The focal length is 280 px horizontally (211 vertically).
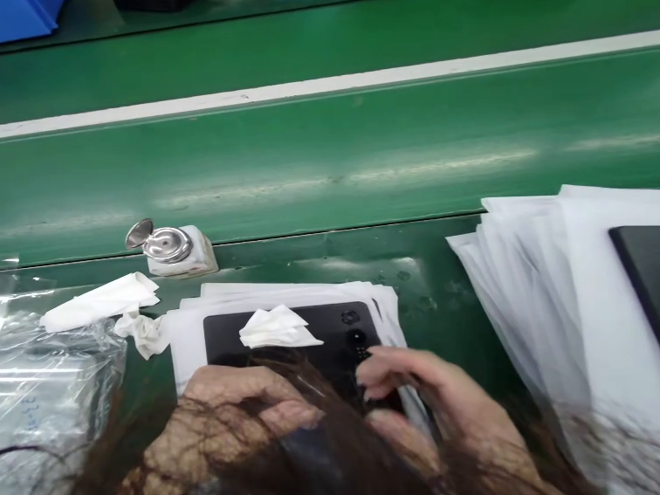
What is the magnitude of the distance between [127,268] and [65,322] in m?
0.099

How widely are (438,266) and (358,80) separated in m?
0.382

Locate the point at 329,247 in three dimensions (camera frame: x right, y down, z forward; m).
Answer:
(-0.002, -0.001, 0.340)

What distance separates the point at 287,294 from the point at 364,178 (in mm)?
226

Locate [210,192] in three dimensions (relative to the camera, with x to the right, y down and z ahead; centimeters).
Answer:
(-15.6, -9.5, 34.0)

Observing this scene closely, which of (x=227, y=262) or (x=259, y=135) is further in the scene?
(x=259, y=135)

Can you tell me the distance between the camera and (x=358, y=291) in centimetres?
30.8

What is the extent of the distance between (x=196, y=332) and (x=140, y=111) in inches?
17.34

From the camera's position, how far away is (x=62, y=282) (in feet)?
0.838

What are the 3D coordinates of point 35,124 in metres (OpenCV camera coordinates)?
(-0.476, -0.265, 0.303)

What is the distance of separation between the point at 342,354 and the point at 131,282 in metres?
0.233

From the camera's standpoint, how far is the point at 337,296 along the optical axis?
297 mm

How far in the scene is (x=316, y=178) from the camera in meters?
0.375

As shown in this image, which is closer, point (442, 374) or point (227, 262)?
point (442, 374)

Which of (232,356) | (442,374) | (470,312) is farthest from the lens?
(470,312)

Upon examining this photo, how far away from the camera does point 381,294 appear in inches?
12.68

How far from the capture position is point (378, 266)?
1.133 feet

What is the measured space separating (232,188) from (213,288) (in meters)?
0.174

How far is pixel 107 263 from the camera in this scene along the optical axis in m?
0.274

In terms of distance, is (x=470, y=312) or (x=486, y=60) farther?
(x=486, y=60)

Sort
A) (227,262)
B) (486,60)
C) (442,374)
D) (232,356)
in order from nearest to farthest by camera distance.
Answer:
(442,374), (232,356), (227,262), (486,60)

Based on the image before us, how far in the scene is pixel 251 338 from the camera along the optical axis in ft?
0.846

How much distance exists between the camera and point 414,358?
0.711ft
